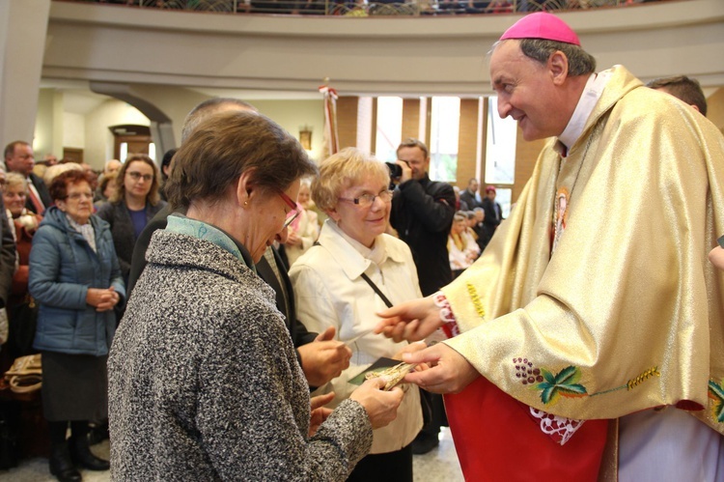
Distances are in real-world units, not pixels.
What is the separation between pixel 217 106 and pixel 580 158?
1.15 metres

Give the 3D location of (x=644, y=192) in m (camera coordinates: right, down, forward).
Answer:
(0.63, -0.11, 1.45)

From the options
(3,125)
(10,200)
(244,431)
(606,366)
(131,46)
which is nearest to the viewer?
(244,431)

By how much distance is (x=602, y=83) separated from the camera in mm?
1707

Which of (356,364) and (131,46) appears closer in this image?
(356,364)

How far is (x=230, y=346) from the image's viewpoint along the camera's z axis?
1.05 meters

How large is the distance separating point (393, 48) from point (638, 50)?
12.8 ft

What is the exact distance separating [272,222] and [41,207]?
445 cm

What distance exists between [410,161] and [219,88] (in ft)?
28.2

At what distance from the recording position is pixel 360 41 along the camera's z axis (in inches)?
441

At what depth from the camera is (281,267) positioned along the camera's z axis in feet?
6.69

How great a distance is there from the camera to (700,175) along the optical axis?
1.49 metres

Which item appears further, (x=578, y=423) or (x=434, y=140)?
(x=434, y=140)

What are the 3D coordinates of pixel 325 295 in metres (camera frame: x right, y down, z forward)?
(-0.12, 0.18, 2.16)

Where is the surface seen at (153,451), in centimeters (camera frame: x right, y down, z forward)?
(-35, 35, 108)

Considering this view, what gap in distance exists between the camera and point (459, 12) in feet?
37.4

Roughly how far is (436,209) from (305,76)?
26.4 feet

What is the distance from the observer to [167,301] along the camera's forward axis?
1.10 m

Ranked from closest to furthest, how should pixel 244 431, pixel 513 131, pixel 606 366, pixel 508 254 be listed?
1. pixel 244 431
2. pixel 606 366
3. pixel 508 254
4. pixel 513 131

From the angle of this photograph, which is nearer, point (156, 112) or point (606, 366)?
point (606, 366)

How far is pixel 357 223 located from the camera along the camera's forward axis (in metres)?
2.36

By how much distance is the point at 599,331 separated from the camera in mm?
1348

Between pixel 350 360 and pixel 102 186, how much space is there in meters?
4.05
